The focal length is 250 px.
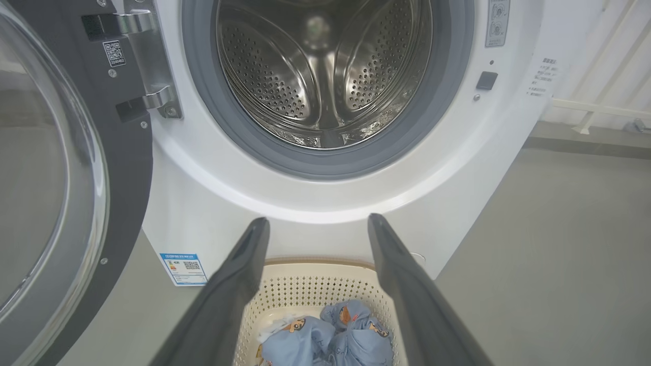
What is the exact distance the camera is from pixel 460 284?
0.567 m

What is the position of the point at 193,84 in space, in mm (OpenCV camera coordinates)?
(-143, -103, 271)

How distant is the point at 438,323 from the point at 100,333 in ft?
1.943

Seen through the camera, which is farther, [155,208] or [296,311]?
[296,311]

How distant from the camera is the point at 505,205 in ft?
2.664

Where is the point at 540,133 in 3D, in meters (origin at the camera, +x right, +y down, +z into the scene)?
(1.056, -0.220, 1.194)

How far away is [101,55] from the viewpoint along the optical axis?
19.7 cm

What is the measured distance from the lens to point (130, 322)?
435 mm

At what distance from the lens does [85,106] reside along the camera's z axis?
0.612 ft

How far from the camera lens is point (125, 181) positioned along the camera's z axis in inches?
9.37

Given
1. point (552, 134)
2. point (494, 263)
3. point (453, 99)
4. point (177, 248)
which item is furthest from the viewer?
point (552, 134)

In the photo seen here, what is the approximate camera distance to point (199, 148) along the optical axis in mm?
320

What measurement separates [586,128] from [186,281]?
6.088 ft

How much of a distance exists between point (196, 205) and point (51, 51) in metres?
0.238

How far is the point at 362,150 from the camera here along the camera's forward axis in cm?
36.5

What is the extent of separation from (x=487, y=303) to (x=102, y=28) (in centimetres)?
74.8

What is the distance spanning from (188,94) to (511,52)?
372mm

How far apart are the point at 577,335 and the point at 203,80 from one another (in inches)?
32.11

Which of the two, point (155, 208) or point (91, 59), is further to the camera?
point (155, 208)

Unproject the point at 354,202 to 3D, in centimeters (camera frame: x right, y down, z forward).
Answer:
(4.8, 4.0, 40.8)

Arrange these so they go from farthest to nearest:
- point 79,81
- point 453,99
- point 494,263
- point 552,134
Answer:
point 552,134 > point 494,263 > point 453,99 > point 79,81

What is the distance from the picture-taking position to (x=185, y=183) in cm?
33.8

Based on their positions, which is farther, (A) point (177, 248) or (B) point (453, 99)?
(A) point (177, 248)
